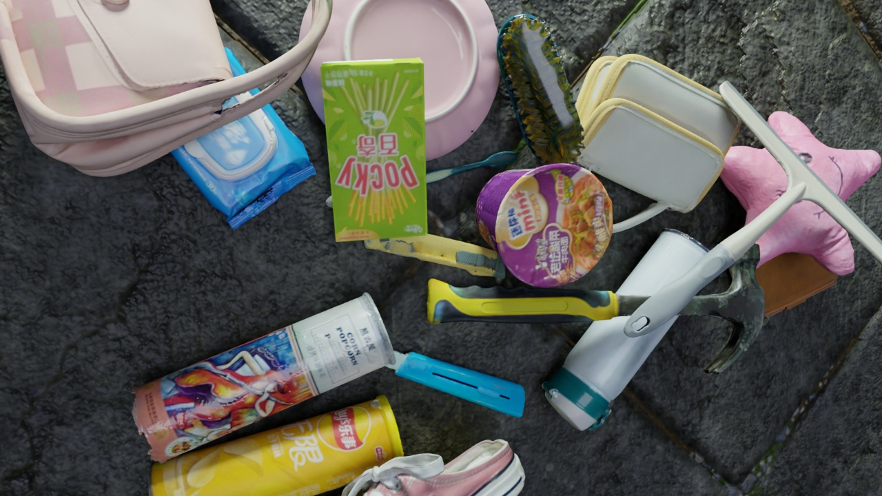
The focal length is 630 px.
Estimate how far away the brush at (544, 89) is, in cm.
59.4
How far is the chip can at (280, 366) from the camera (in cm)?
55.8
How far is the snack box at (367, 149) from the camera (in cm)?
55.2
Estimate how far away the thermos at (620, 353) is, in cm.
66.0
